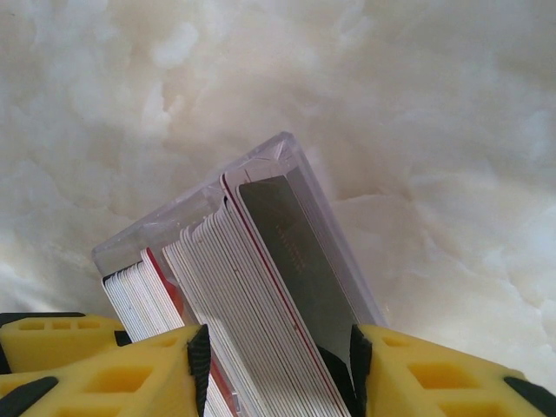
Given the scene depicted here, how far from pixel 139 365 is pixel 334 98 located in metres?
0.123

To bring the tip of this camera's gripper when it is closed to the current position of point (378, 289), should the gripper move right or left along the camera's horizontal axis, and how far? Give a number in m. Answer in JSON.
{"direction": "right", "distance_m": 0.045}

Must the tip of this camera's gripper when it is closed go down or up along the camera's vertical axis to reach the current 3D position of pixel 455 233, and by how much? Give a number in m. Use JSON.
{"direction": "up", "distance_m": 0.026}

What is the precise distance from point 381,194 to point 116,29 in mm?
151

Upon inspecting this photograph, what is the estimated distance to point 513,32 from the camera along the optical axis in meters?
0.127

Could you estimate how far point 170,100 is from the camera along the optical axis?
6.57 inches

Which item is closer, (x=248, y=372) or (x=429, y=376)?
(x=429, y=376)

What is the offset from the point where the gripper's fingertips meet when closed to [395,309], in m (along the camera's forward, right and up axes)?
(0.063, 0.053, -0.009)

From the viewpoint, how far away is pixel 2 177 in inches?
8.03

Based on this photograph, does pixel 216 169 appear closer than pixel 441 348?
No

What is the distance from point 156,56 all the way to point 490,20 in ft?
0.473

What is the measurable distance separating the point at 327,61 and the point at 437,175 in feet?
0.219

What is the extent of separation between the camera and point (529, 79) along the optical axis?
0.419ft

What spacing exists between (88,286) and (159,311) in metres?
0.106

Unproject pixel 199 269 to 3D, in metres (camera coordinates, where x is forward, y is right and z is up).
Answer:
(0.104, -0.024, -0.017)

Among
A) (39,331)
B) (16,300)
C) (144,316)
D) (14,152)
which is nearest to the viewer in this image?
(144,316)

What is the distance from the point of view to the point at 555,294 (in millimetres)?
138

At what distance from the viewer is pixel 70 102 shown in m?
0.182

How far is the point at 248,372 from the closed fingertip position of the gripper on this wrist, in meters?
0.019

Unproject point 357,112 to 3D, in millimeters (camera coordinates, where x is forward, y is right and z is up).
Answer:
(146, 34, 43)

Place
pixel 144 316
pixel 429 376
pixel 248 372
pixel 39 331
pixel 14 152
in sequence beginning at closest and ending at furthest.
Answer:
pixel 429 376 → pixel 248 372 → pixel 144 316 → pixel 39 331 → pixel 14 152

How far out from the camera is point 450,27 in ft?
0.431

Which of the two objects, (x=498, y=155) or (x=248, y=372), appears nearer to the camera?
(x=248, y=372)

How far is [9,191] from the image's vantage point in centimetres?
20.4

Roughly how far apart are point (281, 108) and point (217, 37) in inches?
1.73

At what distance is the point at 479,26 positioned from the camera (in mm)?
129

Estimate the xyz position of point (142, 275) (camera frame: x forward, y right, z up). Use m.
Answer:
(0.121, -0.048, -0.023)
